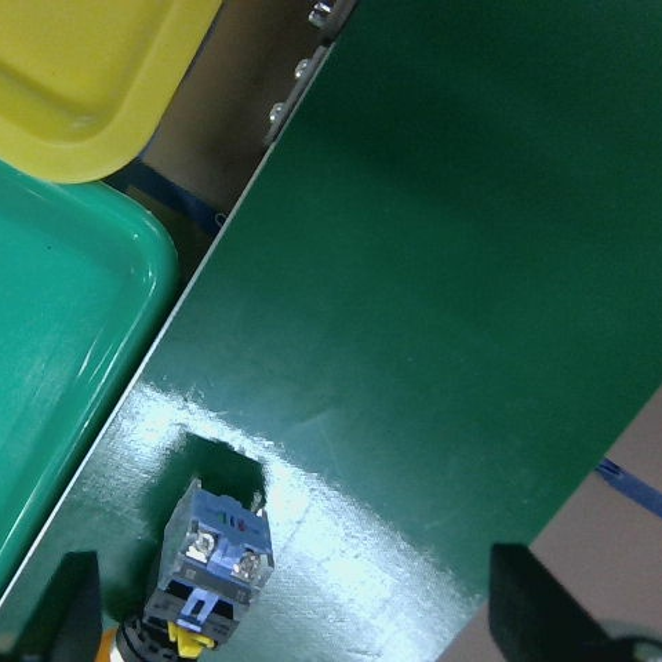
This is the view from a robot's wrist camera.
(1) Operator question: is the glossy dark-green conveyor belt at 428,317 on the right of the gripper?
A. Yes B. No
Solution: A
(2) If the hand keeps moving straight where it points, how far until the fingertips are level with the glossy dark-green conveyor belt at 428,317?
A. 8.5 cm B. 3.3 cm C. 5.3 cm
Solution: C
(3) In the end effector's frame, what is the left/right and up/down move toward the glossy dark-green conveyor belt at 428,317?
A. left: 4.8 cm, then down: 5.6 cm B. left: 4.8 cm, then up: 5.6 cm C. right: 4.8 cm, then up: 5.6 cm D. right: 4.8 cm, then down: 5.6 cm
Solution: C
